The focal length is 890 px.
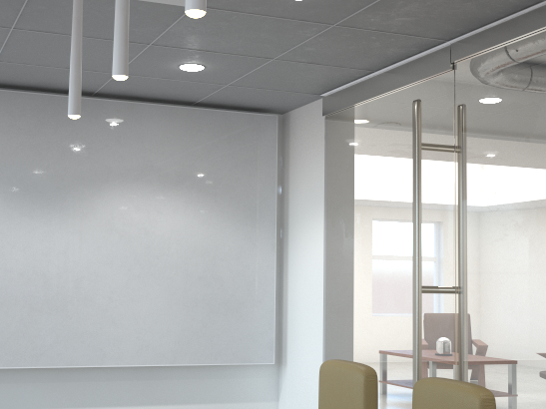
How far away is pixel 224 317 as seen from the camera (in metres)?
8.49

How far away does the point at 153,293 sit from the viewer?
8218 mm

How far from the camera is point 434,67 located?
6.57 metres

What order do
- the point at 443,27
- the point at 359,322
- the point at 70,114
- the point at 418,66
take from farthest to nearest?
the point at 359,322, the point at 418,66, the point at 443,27, the point at 70,114

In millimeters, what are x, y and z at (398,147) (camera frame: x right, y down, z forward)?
(984, -450, 7011)

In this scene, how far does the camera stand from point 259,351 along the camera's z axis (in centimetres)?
861

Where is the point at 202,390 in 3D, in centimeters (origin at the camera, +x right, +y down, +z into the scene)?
(-69, 181, 856)

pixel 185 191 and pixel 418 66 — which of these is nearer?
pixel 418 66

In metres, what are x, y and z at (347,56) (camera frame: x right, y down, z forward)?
(0.57, -1.14, 6.82)

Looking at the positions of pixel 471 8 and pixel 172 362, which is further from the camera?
pixel 172 362

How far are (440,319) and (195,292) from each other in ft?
9.13

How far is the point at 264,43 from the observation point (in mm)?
6468

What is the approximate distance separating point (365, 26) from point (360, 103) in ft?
5.25

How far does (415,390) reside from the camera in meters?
3.47

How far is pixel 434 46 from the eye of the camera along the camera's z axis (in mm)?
6533

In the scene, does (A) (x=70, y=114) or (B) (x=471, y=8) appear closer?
(A) (x=70, y=114)

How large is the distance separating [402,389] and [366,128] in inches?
85.4

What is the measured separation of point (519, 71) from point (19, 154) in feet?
14.4

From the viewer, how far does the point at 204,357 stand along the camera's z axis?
837 centimetres

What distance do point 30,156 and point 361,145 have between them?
294cm

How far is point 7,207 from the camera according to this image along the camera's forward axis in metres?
7.74

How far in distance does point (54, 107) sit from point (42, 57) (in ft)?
3.69

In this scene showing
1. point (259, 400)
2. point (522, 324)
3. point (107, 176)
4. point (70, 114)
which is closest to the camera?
point (70, 114)
